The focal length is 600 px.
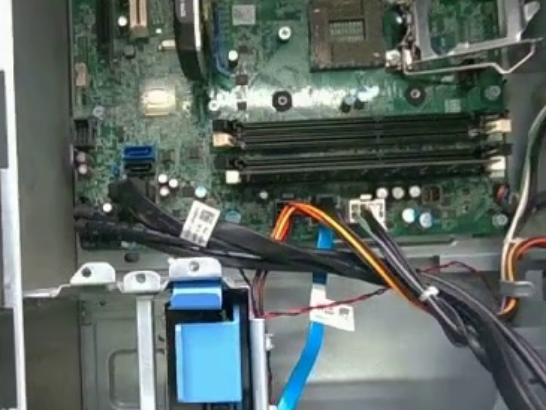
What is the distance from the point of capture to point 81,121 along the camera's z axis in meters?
0.330

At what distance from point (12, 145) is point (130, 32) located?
170 mm

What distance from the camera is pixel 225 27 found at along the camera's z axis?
1.148ft

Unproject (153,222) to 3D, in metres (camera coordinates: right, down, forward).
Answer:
(-0.057, 0.008, 0.281)

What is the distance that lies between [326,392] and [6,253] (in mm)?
225

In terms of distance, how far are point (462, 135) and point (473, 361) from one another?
0.430 feet

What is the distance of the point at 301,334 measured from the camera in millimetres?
346

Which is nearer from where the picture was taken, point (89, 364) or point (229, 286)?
point (229, 286)

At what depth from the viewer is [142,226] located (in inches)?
11.21

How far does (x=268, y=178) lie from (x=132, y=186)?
77 mm

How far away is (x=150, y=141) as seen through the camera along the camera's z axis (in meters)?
0.339

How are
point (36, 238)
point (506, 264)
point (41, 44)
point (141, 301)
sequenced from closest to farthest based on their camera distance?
point (141, 301)
point (36, 238)
point (41, 44)
point (506, 264)

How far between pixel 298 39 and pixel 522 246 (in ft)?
0.547

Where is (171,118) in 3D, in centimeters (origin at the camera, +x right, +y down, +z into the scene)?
(-5.9, -4.9, 34.1)

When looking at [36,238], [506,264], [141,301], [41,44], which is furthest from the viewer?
[506,264]

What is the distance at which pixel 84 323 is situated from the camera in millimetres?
339

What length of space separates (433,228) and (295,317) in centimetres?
9.2

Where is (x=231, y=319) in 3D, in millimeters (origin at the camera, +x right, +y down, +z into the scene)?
(-14, 39, 198)

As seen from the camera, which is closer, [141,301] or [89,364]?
[141,301]

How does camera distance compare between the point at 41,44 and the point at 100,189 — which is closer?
the point at 41,44

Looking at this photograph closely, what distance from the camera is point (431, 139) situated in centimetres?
34.0

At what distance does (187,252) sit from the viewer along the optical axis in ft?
0.904

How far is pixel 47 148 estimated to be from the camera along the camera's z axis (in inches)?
11.48
